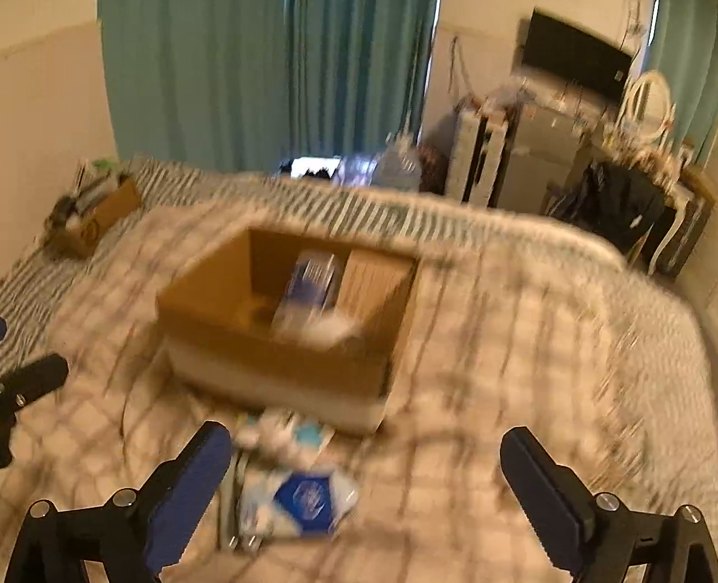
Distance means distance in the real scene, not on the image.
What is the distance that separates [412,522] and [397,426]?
9.9 cm

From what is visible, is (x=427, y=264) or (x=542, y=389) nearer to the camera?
(x=542, y=389)

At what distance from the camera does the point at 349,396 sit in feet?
0.881

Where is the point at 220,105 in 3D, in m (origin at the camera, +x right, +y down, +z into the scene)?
(-0.687, -0.944, 1.449)

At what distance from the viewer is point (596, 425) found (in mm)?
320

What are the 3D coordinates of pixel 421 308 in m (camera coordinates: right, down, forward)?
(0.084, 0.022, 0.462)

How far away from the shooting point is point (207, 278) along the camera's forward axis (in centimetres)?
35.8

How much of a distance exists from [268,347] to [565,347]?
1.227 feet

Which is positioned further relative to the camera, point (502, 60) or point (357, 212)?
point (502, 60)

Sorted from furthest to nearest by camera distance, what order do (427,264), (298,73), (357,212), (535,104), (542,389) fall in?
(298,73) → (535,104) → (357,212) → (427,264) → (542,389)

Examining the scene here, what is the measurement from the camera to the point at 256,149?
6.302 feet

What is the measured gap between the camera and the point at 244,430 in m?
0.272

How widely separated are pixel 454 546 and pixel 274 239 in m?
0.388

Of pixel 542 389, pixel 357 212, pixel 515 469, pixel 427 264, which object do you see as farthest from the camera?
pixel 357 212

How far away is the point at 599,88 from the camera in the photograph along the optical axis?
62.90 inches

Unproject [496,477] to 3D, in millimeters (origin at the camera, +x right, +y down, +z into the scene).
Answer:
(141, 186, 294)

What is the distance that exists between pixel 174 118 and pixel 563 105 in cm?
215.9

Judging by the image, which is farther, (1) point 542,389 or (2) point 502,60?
(2) point 502,60

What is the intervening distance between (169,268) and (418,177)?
5.388 feet

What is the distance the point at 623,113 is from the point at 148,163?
262.2 centimetres

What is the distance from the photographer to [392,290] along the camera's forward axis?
0.379 metres

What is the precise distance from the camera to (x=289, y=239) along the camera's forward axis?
42.3cm

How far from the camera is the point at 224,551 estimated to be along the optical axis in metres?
0.200
